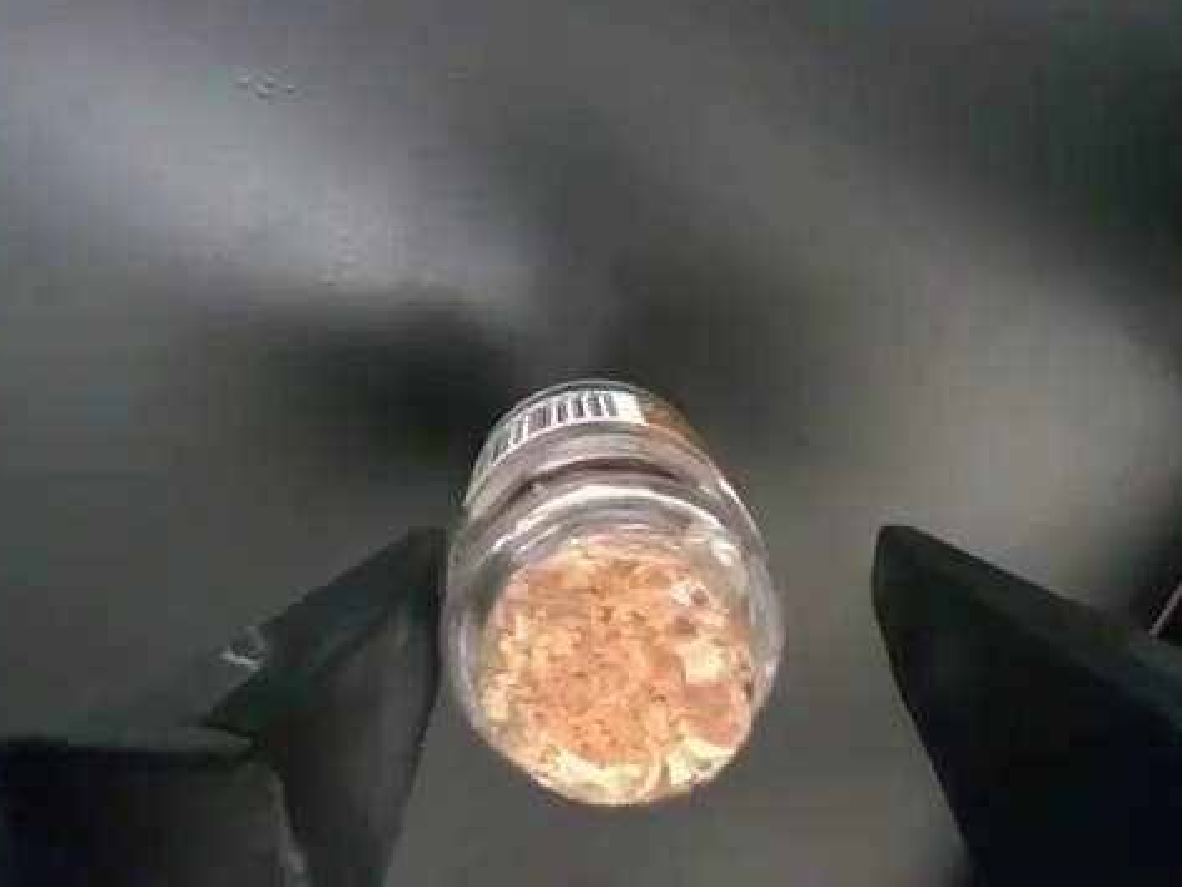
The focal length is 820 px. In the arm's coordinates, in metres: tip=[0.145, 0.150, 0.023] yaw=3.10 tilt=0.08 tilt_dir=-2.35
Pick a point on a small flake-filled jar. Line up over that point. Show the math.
Small flake-filled jar: at (609, 630)
Going straight down, the gripper lands at: (689, 567)
Gap right in the picture ≈ -0.012 m
Gap up in the picture ≈ 0.006 m (measured parallel to the ground, though from here the point appears below the landing spot)
Picture right, in the arm's axes = (cos(yaw), sin(yaw)) = (cos(3.10), sin(3.10)) = (-0.999, 0.042)
Picture up, in the arm's axes = (-sin(yaw), cos(yaw)) = (-0.042, -0.999)
Move = gap right × picture right + gap up × picture up = -0.012 × (-0.999, 0.042) + 0.006 × (-0.042, -0.999) = (0.012, -0.006) m
Target = tip + move = (0.145, 0.150) + (0.012, -0.006) = (0.157, 0.144) m
Length of the move = √(0.012² + (-0.006)²) = 0.013 m
Lined up before the move (within 0.02 m)? 0.013 < 0.02, so yes
